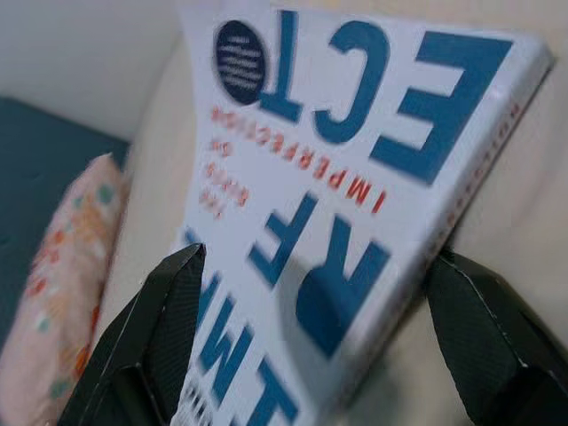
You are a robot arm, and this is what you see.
Depth reading at the floral pillow @ (61, 266) in mm?

736 mm.

How far back from the lens is the surface at (382, 101) in mm?

103 mm.

Please tell me the depth of the surface at (278, 254) as seen from the camera. [mm]

132 mm.

what depth is the surface at (365, 60) at
[mm]

109 mm.

Identify the one closer to the camera: the surface at (403, 169) or the surface at (306, 268).

The surface at (403, 169).

